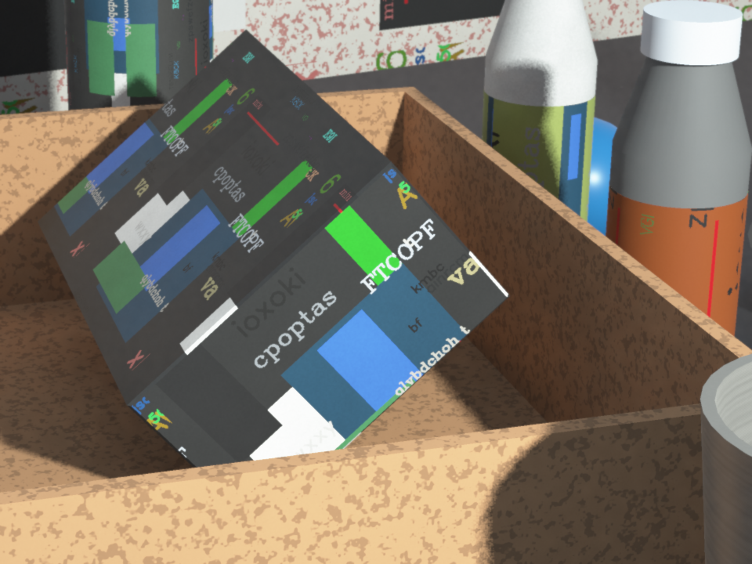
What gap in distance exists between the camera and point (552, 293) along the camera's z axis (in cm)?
60.8

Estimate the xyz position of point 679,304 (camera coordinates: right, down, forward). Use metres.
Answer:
(0.084, 0.006, 0.527)

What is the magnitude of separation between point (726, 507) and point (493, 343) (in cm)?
28.1

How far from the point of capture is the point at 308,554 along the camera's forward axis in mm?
439

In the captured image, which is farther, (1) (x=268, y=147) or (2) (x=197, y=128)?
(2) (x=197, y=128)

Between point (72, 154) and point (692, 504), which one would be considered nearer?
point (692, 504)

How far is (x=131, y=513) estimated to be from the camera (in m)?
0.42

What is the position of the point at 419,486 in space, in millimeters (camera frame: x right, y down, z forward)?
(10, 48, 442)

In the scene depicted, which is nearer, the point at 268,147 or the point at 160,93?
the point at 268,147

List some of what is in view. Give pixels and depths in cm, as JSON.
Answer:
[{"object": "box", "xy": [262, 268], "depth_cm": 53.0}]

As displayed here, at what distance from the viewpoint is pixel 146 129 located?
25.92 inches

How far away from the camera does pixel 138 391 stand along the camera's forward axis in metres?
0.53

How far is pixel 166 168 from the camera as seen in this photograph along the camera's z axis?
0.62 m

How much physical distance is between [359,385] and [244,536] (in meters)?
0.12

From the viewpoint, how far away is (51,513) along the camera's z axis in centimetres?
41.4

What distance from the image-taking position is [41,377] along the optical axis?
648 millimetres

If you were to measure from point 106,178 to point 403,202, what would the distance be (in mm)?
158

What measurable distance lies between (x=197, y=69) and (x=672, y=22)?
0.835 ft
